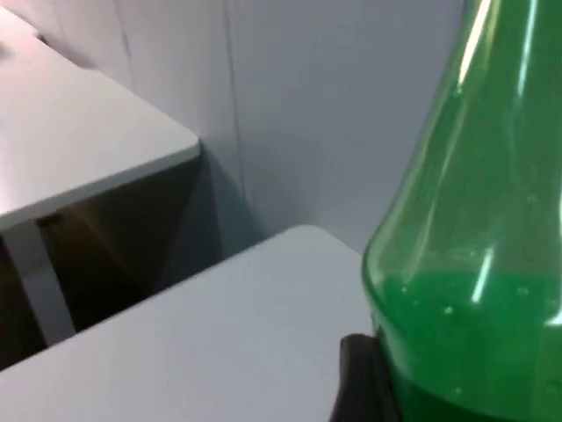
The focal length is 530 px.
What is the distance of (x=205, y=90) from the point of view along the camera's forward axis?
1019mm

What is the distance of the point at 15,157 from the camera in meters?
1.03

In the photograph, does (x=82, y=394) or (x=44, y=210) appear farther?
(x=44, y=210)

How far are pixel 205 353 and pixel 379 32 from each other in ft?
1.39

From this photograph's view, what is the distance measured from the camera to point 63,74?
4.577 feet

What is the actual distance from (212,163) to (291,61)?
0.36m

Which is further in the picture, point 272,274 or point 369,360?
point 272,274

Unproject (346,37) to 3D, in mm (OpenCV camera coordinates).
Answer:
(82, -235, 669)

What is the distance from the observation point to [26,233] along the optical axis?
3.194 ft

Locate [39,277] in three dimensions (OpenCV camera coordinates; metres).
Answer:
(-0.458, 0.097, 1.026)

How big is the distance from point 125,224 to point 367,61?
119.1cm

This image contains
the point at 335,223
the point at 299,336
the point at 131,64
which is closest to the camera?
the point at 299,336

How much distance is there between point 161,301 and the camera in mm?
700

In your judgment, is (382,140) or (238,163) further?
(238,163)

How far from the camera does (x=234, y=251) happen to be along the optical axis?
44.77 inches

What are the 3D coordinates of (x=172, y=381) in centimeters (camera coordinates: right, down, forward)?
(-11.9, 17.2, 59.5)

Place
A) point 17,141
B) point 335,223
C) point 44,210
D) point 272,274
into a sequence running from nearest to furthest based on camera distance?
1. point 272,274
2. point 335,223
3. point 44,210
4. point 17,141

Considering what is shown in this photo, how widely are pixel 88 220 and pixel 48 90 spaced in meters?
0.76

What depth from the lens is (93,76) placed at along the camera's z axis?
4.506 feet

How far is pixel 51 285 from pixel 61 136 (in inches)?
11.95

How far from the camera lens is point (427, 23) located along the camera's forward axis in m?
0.57

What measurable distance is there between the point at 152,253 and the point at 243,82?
2.614 feet

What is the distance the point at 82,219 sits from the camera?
2016 millimetres
